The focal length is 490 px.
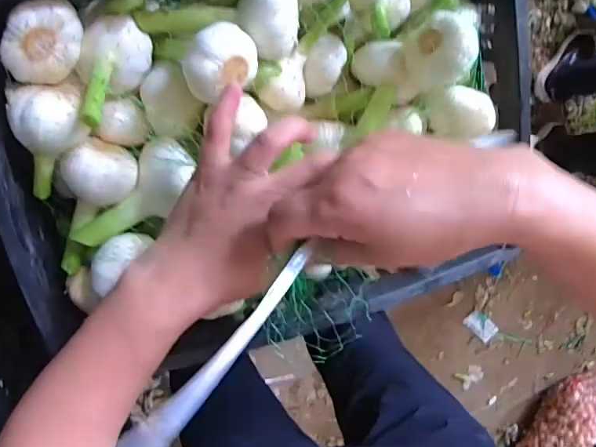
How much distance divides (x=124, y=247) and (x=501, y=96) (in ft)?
1.13

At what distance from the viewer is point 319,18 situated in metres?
0.33

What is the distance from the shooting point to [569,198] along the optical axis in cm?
21.1

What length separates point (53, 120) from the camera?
27.1 cm

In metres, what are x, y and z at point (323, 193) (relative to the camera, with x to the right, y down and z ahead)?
(0.012, -0.014, 0.219)

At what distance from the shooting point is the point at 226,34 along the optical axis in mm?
276

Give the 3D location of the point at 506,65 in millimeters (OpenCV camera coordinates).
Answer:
(183, -137, 382)

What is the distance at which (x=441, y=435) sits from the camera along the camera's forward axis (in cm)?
49.4

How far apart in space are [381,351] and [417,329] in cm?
79.8

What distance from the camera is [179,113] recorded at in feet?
1.12

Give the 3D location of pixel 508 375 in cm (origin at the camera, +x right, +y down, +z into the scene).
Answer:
(81.0, 62.1, 172.7)

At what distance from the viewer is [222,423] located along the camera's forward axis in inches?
20.05

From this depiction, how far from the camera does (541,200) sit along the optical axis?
206 mm

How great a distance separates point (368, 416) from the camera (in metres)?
0.57

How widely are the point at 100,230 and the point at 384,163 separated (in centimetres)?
22.2
